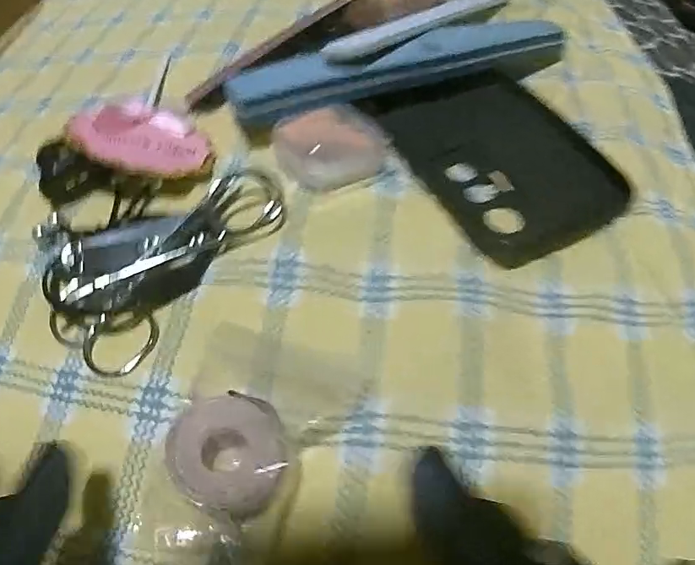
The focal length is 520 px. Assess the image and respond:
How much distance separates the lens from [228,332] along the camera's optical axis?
147 mm

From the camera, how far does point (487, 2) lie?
25.5cm

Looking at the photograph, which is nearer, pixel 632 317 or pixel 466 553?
pixel 466 553

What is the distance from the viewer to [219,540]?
0.370ft

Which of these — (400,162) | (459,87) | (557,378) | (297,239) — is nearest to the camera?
(557,378)

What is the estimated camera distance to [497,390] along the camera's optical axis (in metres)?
0.14

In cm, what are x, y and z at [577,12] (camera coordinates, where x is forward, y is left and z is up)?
(28.6, -16.0, 17.5)

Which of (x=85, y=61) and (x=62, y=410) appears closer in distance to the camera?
(x=62, y=410)

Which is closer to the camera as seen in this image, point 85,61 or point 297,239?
point 297,239

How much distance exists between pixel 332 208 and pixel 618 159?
0.13 m

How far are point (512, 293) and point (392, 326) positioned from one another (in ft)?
0.13

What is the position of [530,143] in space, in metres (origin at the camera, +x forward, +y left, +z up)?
(0.199, -0.077, 0.056)

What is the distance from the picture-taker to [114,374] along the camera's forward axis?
0.450 feet

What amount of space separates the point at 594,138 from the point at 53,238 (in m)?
0.22

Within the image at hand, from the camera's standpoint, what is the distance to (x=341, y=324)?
0.15m

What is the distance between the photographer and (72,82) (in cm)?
22.8

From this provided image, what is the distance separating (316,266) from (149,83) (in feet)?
0.46

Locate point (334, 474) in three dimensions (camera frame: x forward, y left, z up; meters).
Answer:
(0.125, 0.002, -0.048)

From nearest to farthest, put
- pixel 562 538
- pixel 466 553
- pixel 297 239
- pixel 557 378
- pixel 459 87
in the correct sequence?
pixel 466 553 < pixel 562 538 < pixel 557 378 < pixel 297 239 < pixel 459 87

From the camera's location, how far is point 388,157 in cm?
18.9

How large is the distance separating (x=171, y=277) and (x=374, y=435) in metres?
0.08

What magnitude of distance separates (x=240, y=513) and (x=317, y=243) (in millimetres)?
87

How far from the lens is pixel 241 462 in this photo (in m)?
0.12
